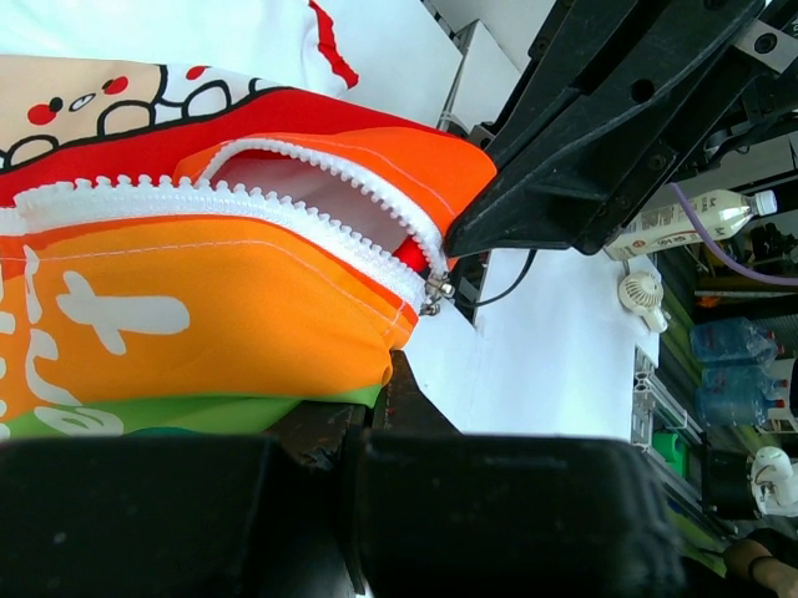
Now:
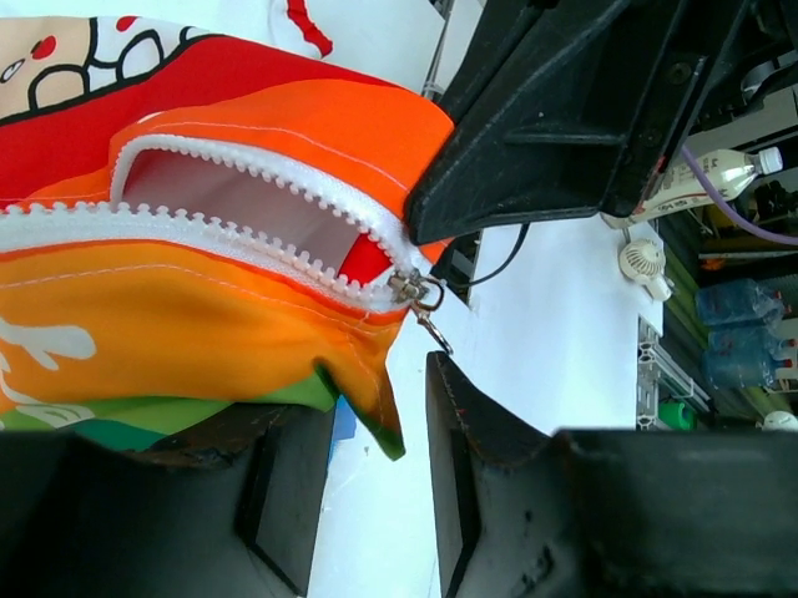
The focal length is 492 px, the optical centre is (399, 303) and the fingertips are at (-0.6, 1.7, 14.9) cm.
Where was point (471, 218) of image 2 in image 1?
[488, 241]
